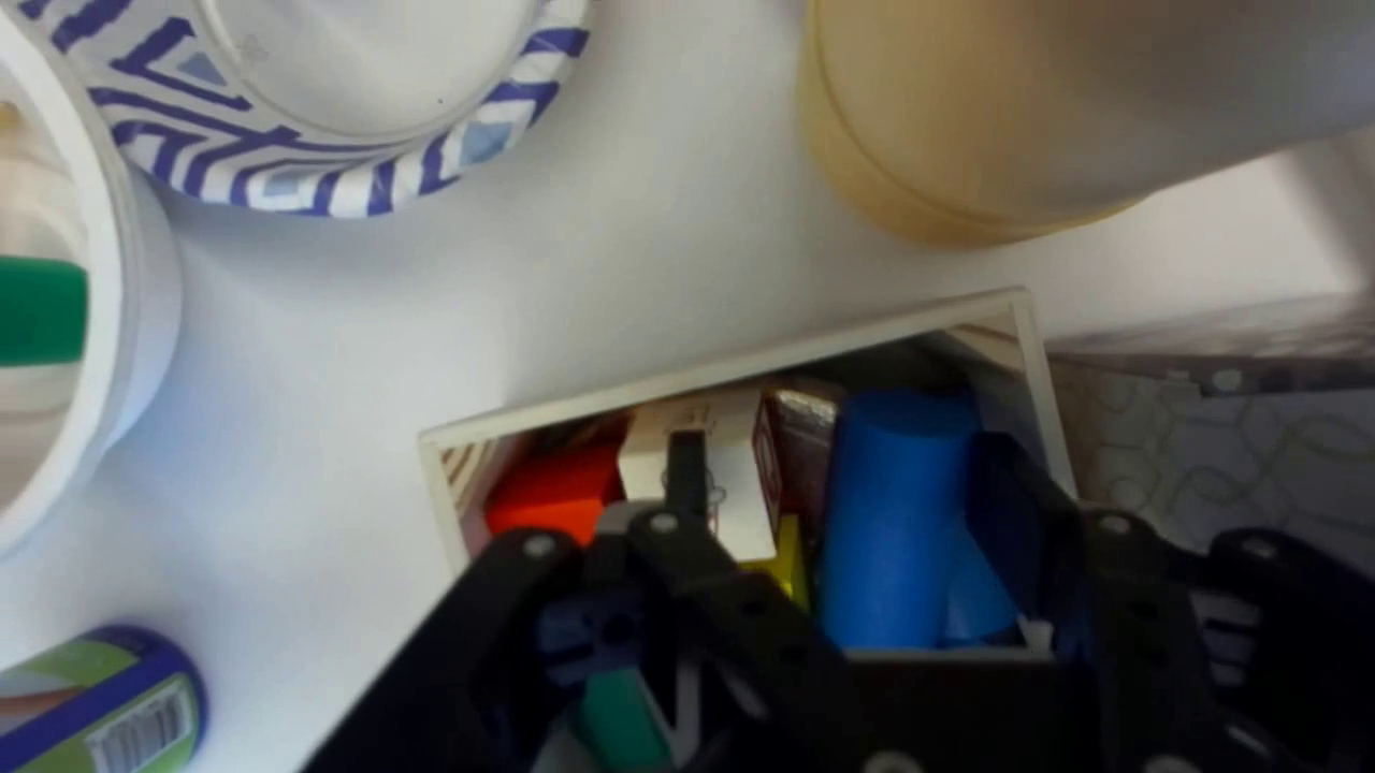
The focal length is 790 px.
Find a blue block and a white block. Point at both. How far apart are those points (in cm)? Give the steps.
Blue block: at (897, 515), depth ≈ 16.8 cm
White block: at (740, 462), depth ≈ 16.7 cm
Difference in the image plane ≈ 3.5 cm
Depth difference = 16.8 − 16.7 = 0.1 cm
Total distance = √(difference in the image plane² + depth difference²) = √(3.5² + 0.1²) = 3.5 cm
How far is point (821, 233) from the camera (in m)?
0.220
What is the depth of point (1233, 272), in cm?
21.5
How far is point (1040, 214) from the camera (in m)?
0.154
